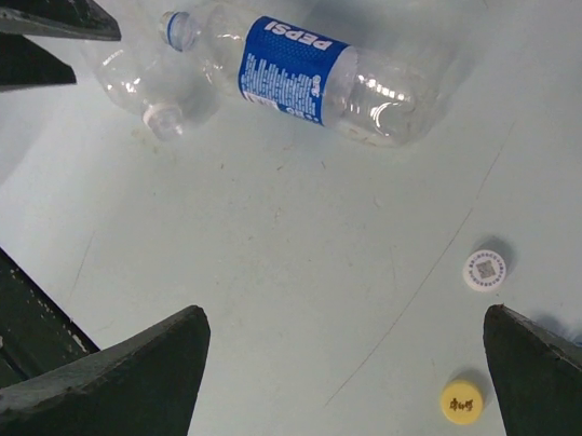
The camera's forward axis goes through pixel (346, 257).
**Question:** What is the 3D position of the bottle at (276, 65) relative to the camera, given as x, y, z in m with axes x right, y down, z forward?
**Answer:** (-0.051, -0.141, 0.340)

